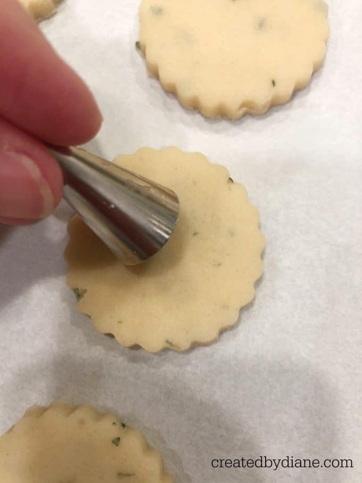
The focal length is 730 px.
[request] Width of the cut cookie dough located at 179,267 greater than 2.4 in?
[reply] No
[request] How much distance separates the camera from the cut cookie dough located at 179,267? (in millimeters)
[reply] 171 mm
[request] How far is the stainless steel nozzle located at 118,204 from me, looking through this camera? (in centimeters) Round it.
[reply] 16 cm
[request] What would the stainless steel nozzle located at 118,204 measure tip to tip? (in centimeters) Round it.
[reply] 3 cm
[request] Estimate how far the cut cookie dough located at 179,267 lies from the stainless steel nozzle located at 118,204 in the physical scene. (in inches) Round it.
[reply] 1 in
